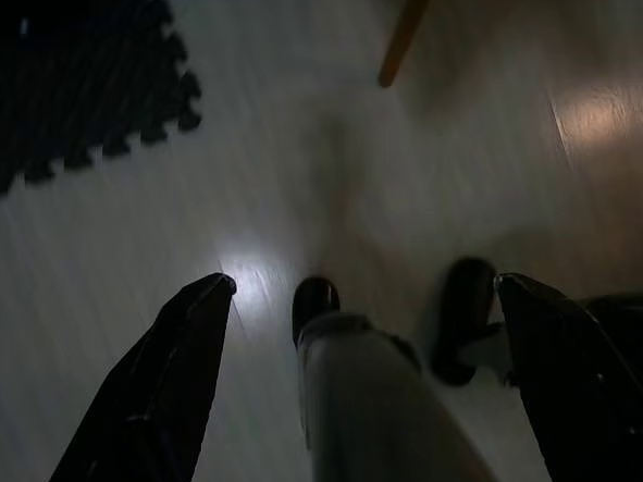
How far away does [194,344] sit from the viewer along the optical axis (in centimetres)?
8.5

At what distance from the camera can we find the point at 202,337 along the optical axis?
9.0cm

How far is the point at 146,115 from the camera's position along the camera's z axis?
58.1 centimetres

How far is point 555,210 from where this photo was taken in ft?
2.088

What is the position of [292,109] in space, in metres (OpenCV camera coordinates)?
(-0.040, -0.180, 0.606)

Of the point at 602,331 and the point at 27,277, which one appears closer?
the point at 602,331

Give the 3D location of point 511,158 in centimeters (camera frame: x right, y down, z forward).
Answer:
(27.3, -11.9, 62.8)

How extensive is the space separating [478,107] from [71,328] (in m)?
0.633

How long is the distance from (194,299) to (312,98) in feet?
1.833

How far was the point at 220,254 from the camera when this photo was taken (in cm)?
60.2

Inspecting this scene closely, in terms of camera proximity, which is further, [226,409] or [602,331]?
[226,409]

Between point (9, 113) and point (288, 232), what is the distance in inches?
14.90

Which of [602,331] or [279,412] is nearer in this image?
[602,331]

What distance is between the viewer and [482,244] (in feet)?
2.058

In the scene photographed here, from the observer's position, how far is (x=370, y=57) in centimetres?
61.3

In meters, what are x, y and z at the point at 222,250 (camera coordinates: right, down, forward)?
(-0.133, 0.013, 0.603)

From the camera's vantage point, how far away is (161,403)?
71mm

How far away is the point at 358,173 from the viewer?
61.4 centimetres

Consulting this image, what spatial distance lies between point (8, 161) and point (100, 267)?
170 millimetres

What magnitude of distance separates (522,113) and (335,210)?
30.6 centimetres

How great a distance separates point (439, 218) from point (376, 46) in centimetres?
25.5
